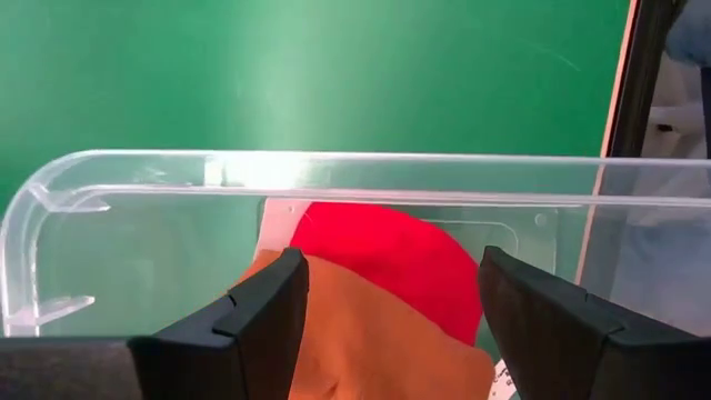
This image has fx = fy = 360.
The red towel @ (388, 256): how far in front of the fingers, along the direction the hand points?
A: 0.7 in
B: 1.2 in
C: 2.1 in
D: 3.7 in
D
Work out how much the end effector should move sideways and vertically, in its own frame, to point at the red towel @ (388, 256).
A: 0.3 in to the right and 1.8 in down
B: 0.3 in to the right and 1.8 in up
A
